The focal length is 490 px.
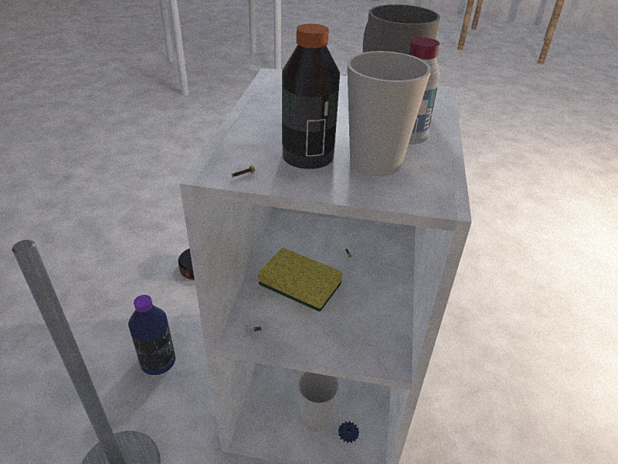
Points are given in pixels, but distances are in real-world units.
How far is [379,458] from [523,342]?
1.371 ft

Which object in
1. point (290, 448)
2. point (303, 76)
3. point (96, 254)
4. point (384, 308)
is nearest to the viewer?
point (303, 76)

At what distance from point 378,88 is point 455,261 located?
7.23 inches

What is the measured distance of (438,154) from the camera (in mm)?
553

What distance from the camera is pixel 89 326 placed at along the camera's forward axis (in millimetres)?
1018

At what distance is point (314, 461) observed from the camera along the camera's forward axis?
0.801m

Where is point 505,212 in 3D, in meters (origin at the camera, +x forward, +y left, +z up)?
(1.381, -0.551, 0.055)

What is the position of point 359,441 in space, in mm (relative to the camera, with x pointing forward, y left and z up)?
(829, -85, -353)

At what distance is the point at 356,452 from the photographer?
81.5 centimetres

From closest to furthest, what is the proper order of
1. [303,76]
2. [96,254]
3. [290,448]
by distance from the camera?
[303,76], [290,448], [96,254]

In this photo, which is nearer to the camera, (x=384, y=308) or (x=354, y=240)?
(x=384, y=308)

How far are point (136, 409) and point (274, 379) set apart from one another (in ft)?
0.821

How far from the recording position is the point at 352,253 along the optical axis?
0.811 meters

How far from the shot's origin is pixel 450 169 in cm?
52.8

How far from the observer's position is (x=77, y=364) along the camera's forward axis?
0.606 metres

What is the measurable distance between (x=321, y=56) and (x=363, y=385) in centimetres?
64.5

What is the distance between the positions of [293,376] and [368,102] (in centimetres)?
61.5

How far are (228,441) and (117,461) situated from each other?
0.557 feet

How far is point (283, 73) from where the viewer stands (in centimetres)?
47.6

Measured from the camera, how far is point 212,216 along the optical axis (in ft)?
1.854

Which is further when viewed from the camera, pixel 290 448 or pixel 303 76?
pixel 290 448

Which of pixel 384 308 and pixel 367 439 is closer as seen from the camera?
pixel 384 308

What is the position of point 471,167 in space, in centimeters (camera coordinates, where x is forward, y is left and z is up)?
(156.6, -51.7, 20.5)
